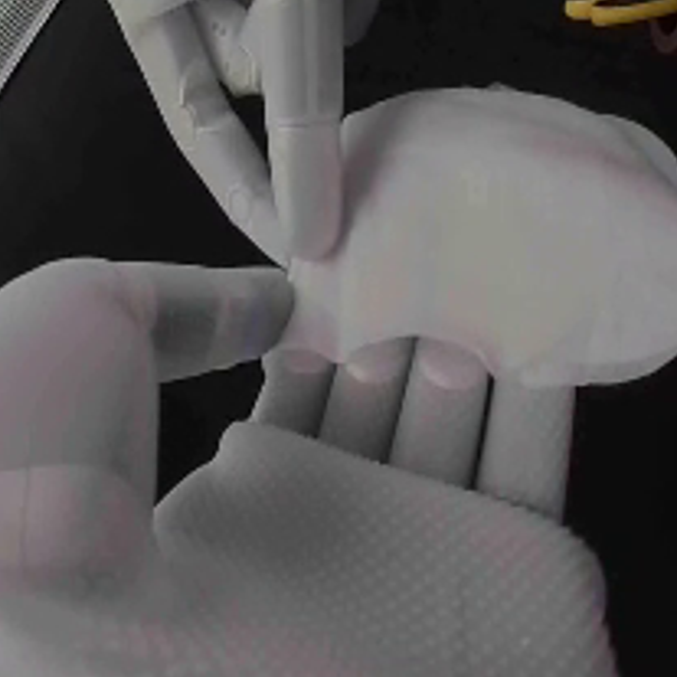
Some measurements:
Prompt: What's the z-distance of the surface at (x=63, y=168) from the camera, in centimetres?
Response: The estimated depth of the surface at (x=63, y=168) from the camera is 80.4cm.

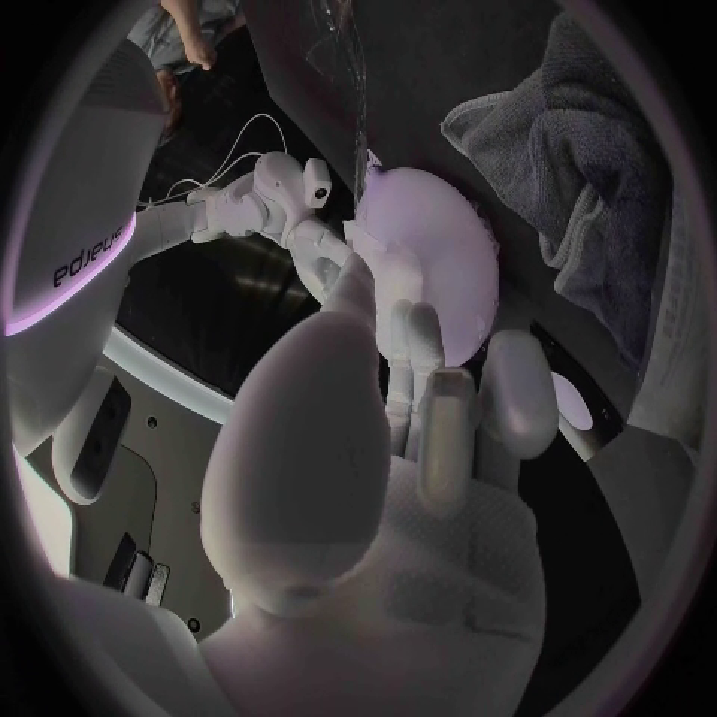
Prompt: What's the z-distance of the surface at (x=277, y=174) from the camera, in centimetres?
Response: The estimated depth of the surface at (x=277, y=174) from the camera is 24.1cm.

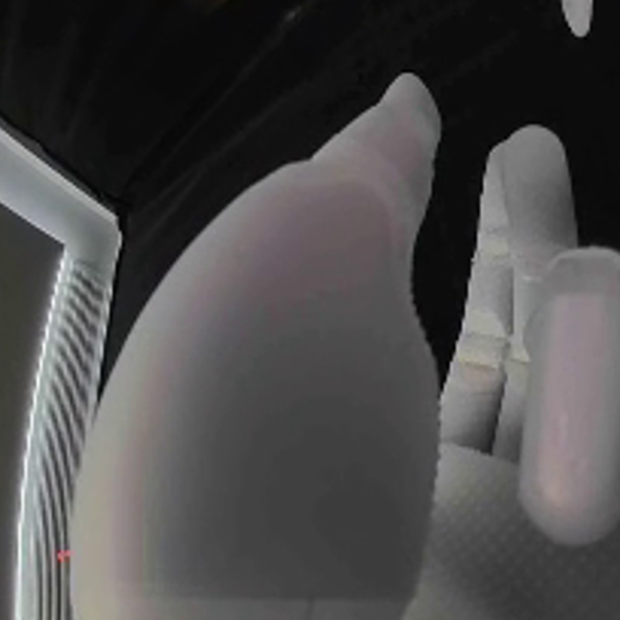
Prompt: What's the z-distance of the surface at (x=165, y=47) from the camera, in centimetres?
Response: The estimated depth of the surface at (x=165, y=47) from the camera is 110.0cm.

